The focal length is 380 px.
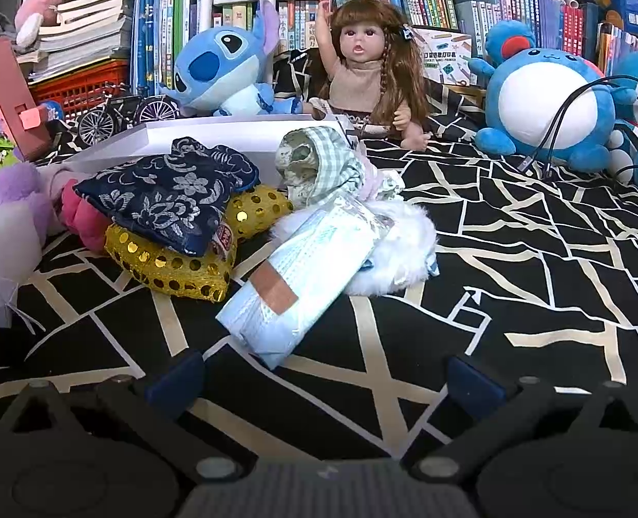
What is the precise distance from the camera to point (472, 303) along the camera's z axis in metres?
0.196

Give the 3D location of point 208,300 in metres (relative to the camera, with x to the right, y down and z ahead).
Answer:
(-0.057, 0.021, 0.190)

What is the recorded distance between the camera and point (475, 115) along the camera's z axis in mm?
570

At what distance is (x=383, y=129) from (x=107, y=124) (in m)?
0.461

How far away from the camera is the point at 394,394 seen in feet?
0.475

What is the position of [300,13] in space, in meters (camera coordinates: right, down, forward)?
(-0.034, -0.431, 0.574)

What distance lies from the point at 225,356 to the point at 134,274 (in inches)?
2.88

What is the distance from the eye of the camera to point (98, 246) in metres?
0.226

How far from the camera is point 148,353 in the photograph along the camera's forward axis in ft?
0.522

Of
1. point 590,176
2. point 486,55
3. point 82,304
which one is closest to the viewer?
point 82,304

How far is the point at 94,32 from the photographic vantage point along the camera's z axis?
0.502 metres

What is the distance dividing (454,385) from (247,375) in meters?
0.083

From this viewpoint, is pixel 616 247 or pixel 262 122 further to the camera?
pixel 262 122

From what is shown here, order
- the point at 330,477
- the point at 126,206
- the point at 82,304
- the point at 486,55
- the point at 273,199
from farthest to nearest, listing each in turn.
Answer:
the point at 486,55 > the point at 273,199 > the point at 82,304 > the point at 126,206 > the point at 330,477

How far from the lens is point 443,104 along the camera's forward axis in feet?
1.941

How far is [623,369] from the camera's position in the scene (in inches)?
5.65

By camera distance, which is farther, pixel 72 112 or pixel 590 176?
pixel 72 112

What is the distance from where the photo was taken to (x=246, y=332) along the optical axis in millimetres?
163

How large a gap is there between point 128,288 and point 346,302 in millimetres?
125

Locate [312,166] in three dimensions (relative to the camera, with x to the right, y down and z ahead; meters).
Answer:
(-0.004, -0.059, 0.240)

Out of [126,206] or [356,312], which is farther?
[356,312]

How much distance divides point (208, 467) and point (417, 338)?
13.2cm

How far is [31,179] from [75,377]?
0.603 feet
